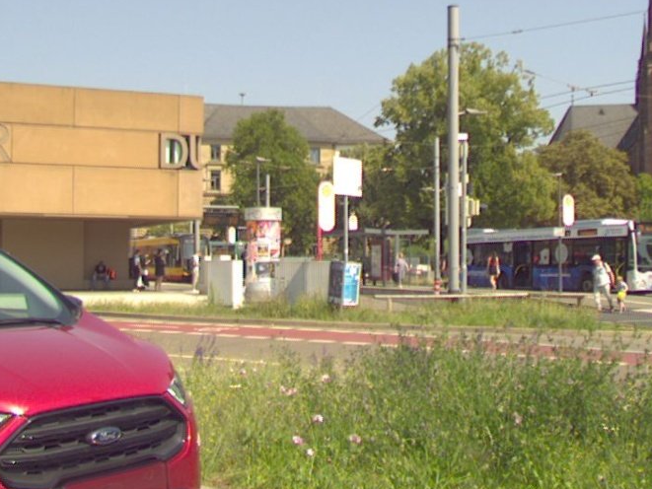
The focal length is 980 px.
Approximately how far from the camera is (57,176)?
117 feet

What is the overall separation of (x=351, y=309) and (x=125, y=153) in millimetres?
18665

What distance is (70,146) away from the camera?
3597 centimetres

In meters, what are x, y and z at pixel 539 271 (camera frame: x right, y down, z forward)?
(9.04, 1.14, 42.90)

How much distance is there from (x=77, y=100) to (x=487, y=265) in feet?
69.1

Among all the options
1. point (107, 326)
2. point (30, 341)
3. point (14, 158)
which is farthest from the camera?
point (14, 158)

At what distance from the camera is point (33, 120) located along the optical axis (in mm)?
35427

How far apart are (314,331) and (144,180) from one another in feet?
63.9

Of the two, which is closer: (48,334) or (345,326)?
(48,334)

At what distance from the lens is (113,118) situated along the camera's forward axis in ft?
120

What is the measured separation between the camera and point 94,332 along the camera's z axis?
4378 mm

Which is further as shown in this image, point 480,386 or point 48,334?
point 480,386

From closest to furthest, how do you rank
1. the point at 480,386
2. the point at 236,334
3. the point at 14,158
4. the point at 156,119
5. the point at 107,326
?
the point at 107,326 → the point at 480,386 → the point at 236,334 → the point at 14,158 → the point at 156,119

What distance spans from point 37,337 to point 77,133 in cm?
3337

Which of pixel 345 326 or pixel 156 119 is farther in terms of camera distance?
pixel 156 119

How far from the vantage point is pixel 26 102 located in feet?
116

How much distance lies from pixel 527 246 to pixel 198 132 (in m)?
17.8

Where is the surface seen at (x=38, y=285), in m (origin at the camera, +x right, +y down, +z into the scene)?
(-1.48, 0.21, 4.98)

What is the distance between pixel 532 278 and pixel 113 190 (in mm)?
18384

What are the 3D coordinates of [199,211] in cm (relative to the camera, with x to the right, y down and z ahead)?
(-496, -123, 3800)

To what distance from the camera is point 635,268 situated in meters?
37.6

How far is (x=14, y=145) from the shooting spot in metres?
35.1

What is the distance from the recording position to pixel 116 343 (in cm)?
420
